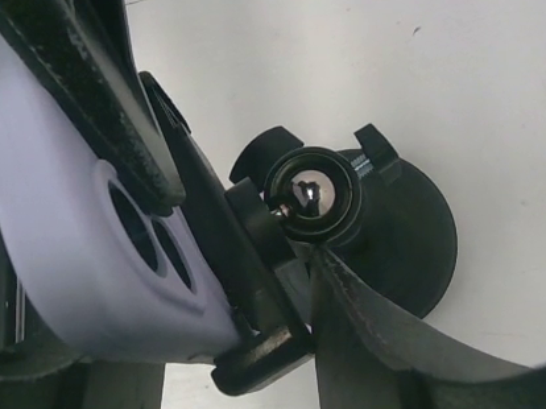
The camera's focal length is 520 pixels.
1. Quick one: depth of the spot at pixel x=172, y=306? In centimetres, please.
7.7 centimetres
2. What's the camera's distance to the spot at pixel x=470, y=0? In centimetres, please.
35.2 centimetres
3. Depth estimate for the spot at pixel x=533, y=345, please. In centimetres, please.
28.5 centimetres
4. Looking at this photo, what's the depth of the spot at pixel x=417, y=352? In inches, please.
3.1 inches
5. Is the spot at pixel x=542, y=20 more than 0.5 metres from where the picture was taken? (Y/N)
N
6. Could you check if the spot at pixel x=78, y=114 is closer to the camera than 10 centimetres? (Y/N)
Y
